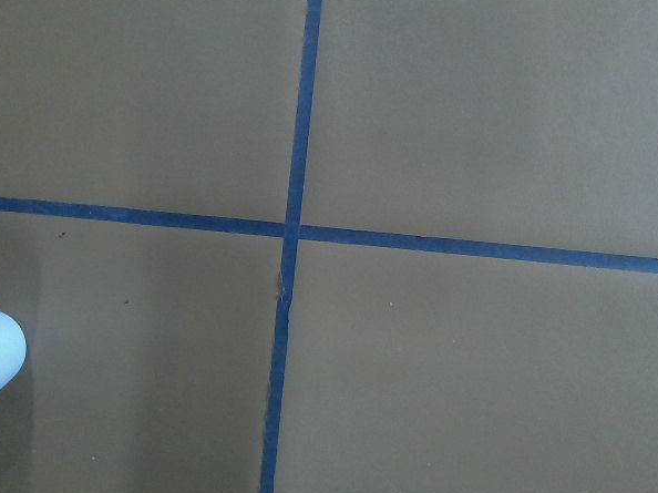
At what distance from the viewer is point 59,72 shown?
35.7 centimetres

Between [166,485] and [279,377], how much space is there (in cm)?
11.0

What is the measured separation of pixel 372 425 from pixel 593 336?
0.16 meters

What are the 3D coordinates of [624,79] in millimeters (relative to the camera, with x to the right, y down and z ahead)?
(200, -113, 340)

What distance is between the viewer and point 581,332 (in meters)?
0.34

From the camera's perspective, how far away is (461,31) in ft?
1.13

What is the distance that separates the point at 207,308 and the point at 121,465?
12.6cm

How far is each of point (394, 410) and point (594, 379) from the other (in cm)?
13.7

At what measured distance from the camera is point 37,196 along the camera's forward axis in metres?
0.36

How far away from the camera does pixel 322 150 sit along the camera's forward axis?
35.0 cm

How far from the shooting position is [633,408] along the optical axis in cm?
34.5

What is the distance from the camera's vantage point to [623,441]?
34.5cm

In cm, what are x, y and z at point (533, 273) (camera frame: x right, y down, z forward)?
(13.9, 1.8, 34.6)

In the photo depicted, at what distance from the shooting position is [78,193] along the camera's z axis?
1.175 feet

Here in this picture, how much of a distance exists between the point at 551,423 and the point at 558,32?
266 millimetres

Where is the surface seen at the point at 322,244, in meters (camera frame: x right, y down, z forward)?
(-0.004, -0.002, 0.352)

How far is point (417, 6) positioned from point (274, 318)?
235 mm

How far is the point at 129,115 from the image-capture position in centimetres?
35.6
